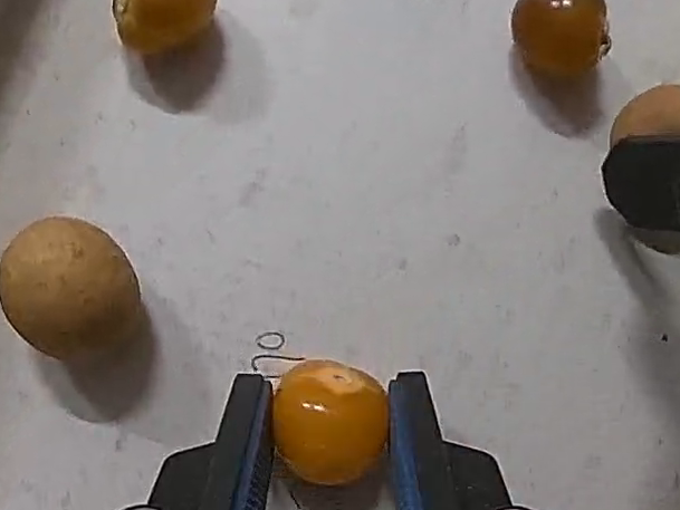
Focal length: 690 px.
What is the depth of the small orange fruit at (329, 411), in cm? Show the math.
Real size ≈ 2.3 cm
Endpoints: (329, 359), (329, 487)
Size in the image = 487 - 359 = 128 px
Distance from the camera = focal length * real size / size in the image = 690 * 2.3 / 128 = 12.4 cm
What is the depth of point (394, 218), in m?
0.142
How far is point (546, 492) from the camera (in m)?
0.131
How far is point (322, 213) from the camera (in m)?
0.141
